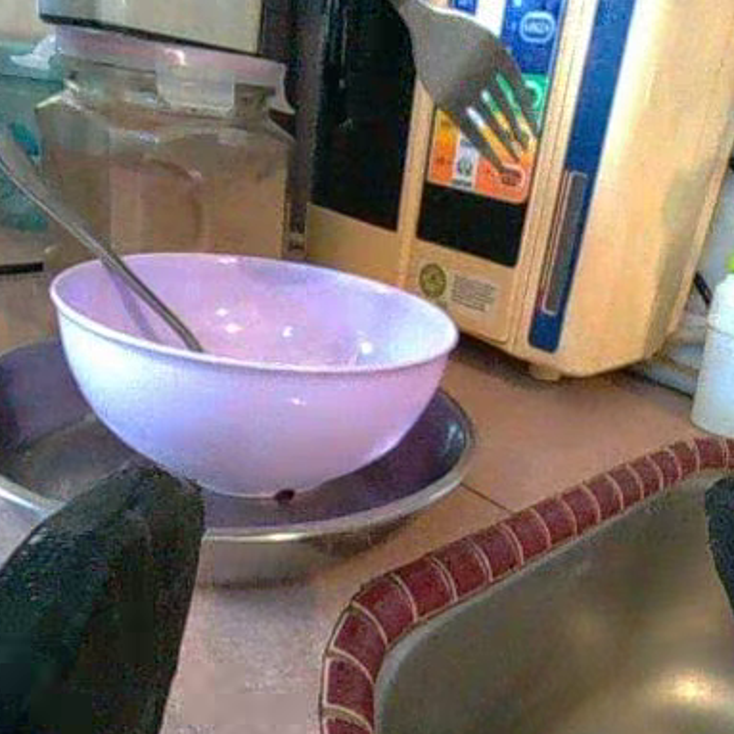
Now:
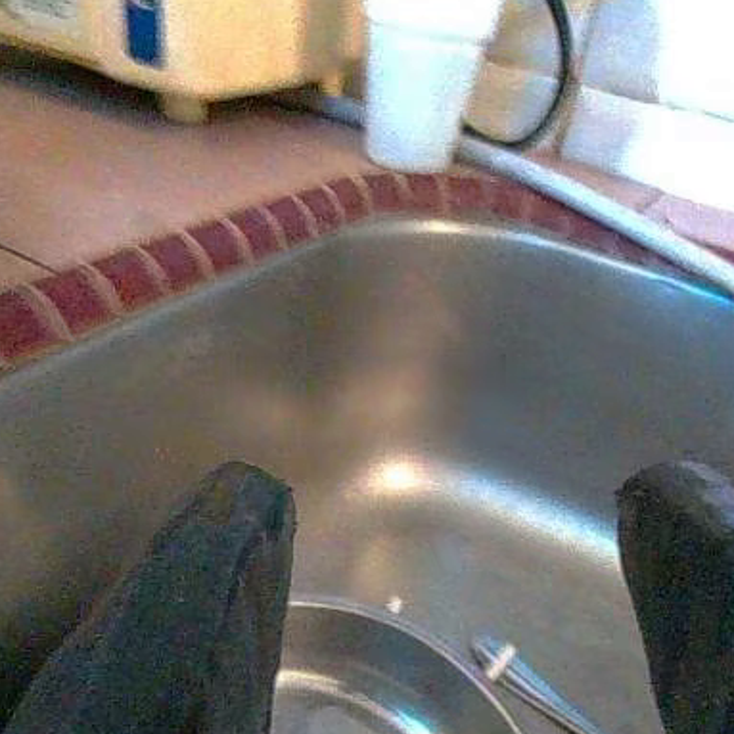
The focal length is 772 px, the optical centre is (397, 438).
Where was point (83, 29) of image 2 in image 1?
[496, 321]
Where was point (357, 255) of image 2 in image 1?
[687, 503]
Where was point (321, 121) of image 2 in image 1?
[645, 384]
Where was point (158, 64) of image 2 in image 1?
[550, 352]
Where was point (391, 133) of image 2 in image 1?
[721, 409]
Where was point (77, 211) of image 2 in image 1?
[506, 462]
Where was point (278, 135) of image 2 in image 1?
[619, 396]
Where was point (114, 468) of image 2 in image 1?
[520, 654]
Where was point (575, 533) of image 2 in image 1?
out of view
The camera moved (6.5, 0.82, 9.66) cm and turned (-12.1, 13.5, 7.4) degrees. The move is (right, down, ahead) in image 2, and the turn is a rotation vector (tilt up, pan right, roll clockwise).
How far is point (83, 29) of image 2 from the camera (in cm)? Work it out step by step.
In image 1: (496, 321)
Lens distortion: small
Without the rotation = (496, 321) rotated by (12.1, -13.5, -7.4) degrees = (286, 145)
Parallax in x = 286 - 83 = 203 px
Pixels from centre = 286 - 397 = -111 px
Depth = (focal length · move right - pixels from centre · move ahead) / parallax = (772 · 6.5 - (-111) · 9.66) / 203 = (5018 - (-1072.26)) / 203 = 6090.26 / 203 = 30.0 cm
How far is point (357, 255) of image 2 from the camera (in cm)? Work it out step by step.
In image 1: (687, 503)
Lens distortion: small
Without the rotation = (687, 503) rotated by (12.1, -13.5, -7.4) degrees = (490, 315)
Parallax in x = 490 - 357 = 133 px
Pixels from centre = 490 - 397 = 93 px
Depth = (focal length · move right - pixels from centre · move ahead) / parallax = (772 · 6.5 - 93 · 9.66) / 133 = (5018 - 898.38) / 133 = 4119.62 / 133 = 31.0 cm
